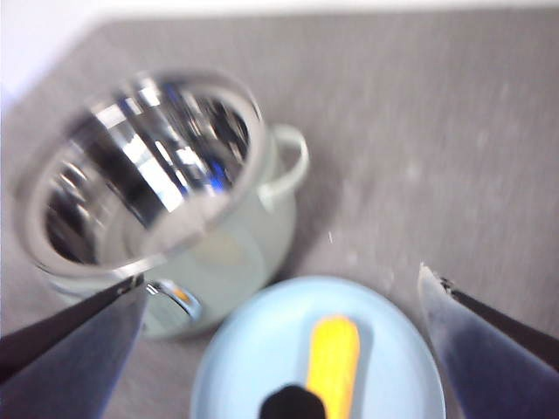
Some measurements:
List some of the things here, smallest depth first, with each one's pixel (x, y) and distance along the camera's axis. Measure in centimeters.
1. yellow corn toy: [334, 349], 31.0 cm
2. light blue plate: [263, 348], 36.1 cm

